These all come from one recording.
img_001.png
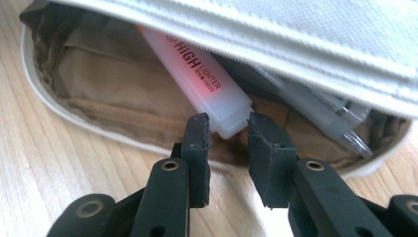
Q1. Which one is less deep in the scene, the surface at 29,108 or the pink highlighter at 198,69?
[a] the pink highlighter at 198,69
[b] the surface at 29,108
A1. a

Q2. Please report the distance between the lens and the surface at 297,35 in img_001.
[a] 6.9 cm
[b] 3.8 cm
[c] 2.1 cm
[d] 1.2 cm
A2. a

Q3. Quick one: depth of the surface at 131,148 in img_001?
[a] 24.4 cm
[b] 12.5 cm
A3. b

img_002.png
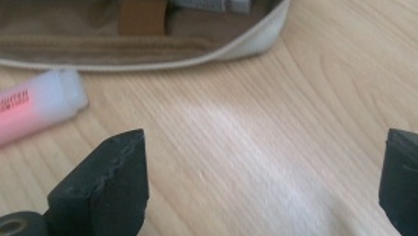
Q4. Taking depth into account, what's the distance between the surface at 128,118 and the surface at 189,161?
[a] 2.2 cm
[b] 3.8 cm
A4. b

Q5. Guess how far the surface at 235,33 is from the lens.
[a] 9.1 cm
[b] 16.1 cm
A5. b

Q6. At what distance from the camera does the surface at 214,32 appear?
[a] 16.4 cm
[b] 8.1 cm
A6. a

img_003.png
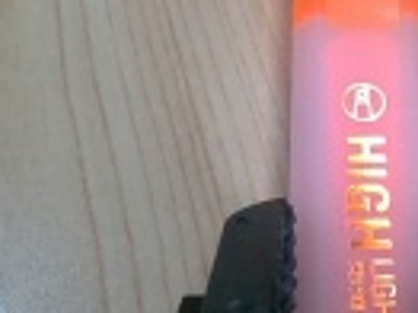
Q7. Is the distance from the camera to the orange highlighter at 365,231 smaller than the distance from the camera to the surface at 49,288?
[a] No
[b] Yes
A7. b

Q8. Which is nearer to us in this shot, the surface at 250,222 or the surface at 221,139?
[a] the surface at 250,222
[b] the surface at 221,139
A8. a

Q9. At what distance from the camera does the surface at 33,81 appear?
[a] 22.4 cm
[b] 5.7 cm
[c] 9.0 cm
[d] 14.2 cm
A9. d

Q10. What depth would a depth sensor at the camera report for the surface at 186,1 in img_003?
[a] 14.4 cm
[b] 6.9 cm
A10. a

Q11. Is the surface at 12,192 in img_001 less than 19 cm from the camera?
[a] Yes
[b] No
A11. a

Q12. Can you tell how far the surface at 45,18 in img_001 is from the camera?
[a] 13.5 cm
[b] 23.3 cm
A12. a

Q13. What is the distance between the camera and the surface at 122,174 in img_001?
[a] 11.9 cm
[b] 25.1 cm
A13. a

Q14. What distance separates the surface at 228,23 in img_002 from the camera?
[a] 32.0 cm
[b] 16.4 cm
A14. b

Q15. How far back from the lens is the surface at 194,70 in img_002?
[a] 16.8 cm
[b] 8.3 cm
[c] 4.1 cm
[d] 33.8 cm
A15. a

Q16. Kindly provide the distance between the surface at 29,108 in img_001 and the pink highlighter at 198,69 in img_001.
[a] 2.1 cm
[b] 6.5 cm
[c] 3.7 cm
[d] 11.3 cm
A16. d

